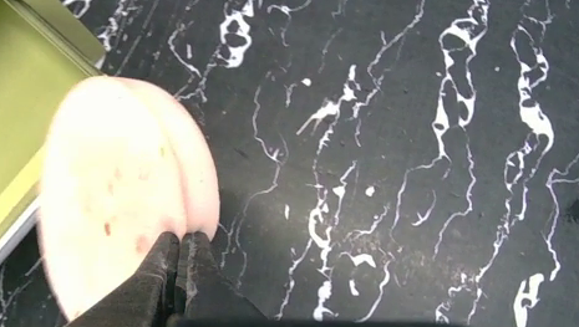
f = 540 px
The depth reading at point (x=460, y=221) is 38.7 cm.
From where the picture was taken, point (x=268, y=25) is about 40.7 cm away.
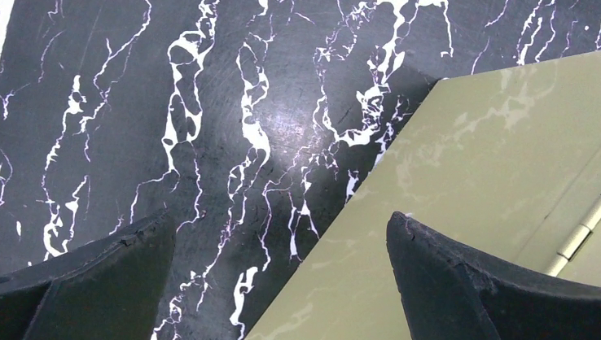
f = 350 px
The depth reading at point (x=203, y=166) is 26.0 cm.
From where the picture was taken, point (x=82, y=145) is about 24.0 cm away.
